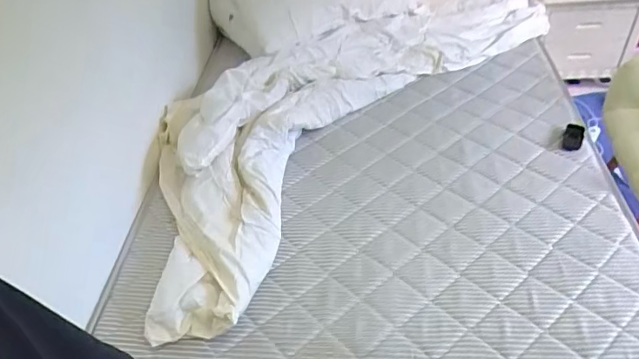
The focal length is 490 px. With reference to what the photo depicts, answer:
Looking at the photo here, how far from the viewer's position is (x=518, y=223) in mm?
1204

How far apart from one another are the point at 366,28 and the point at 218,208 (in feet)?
3.053

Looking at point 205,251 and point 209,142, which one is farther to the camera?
point 209,142

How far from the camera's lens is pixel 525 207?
123.7 cm

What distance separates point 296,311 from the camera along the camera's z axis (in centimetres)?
108.0

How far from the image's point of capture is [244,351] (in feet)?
3.388

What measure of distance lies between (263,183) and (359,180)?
0.278 meters

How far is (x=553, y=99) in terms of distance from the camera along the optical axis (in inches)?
59.90

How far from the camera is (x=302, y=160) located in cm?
149.4

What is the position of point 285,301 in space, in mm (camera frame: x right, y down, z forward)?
(-76, 276, 1107)

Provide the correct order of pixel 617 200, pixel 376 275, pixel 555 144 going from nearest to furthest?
1. pixel 376 275
2. pixel 617 200
3. pixel 555 144

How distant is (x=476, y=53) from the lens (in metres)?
1.729

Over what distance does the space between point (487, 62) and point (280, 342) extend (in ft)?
3.994

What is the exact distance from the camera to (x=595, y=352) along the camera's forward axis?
0.953 m

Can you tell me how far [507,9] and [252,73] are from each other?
1027mm

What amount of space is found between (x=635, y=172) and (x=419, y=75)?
711mm

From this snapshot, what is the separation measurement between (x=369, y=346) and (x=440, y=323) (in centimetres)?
16.0

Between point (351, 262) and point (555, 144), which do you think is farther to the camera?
point (555, 144)

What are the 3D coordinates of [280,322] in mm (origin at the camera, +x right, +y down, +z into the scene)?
(-85, 314, 1068)

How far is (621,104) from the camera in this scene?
1.510m

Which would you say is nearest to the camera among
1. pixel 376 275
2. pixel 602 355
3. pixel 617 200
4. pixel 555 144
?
pixel 602 355

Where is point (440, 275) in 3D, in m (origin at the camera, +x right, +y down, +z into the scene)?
(0.278, 0.220, 1.116)
